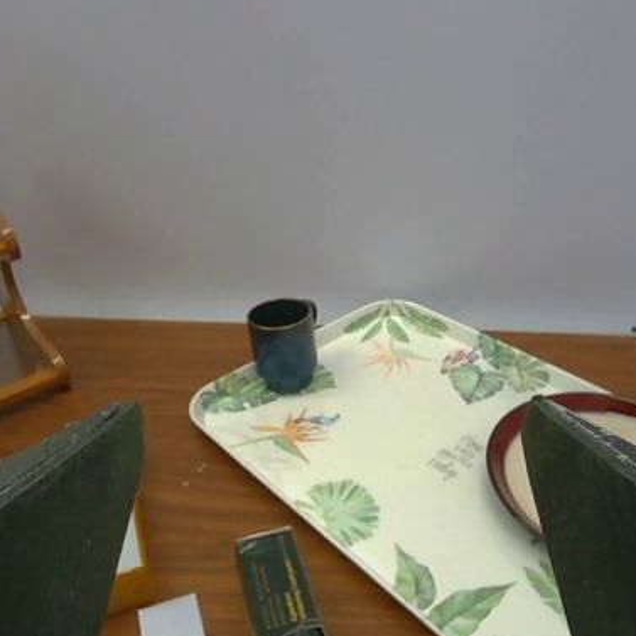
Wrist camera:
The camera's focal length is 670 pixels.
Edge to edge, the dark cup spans 0.061 m.
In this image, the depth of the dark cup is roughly 0.674 m.
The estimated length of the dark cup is 0.094 m.
